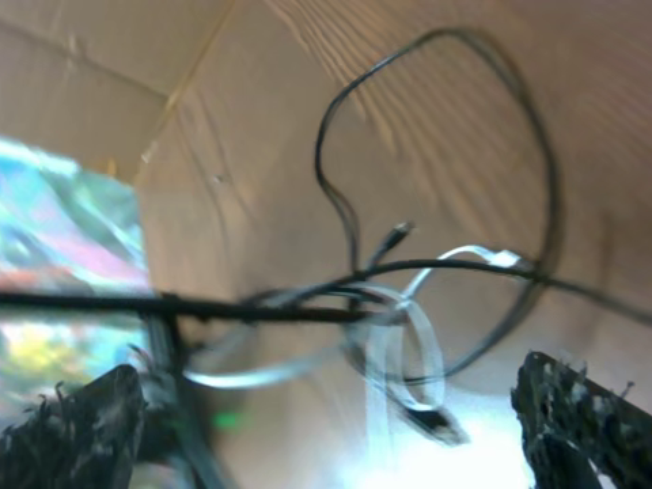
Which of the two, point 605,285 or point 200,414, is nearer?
point 605,285

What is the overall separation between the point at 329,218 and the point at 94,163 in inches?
24.84

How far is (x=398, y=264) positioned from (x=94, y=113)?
2.255 feet

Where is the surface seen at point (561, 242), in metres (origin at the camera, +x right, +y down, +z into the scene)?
(0.149, -0.001, 0.281)

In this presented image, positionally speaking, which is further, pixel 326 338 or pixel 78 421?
pixel 326 338

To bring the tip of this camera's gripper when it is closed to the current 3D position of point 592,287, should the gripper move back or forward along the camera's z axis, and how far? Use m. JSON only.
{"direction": "forward", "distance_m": 0.168}

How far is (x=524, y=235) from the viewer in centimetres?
29.9

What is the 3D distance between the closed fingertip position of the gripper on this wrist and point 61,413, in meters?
0.048

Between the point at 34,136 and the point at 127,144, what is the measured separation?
0.508 ft

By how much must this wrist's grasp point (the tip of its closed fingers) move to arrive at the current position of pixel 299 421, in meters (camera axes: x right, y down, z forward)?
(-0.023, 0.131, 0.315)

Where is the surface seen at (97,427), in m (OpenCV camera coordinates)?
(-0.041, 0.033, 0.078)

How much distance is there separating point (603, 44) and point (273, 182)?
1.135 feet

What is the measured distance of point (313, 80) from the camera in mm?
515

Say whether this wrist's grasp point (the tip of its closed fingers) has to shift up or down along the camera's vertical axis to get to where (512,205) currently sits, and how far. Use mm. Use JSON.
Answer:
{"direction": "up", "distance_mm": 61}

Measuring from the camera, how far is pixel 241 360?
19.53 inches

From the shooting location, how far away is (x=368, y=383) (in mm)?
364

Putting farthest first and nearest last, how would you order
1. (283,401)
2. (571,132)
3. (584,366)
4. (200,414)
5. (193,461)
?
(200,414) → (193,461) → (283,401) → (571,132) → (584,366)

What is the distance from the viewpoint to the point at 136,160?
88.4 cm

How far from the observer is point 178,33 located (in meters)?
0.746

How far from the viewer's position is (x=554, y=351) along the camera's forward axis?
10.63 inches

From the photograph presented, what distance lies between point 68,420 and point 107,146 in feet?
2.909

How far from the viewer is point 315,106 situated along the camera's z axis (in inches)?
19.77

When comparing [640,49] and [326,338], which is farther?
[326,338]

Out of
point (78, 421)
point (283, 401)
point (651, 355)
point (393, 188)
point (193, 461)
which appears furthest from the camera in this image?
point (193, 461)

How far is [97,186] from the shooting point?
0.893 m

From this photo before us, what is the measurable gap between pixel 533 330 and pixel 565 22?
218 millimetres

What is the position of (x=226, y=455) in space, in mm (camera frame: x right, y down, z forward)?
(-109, 231, 479)
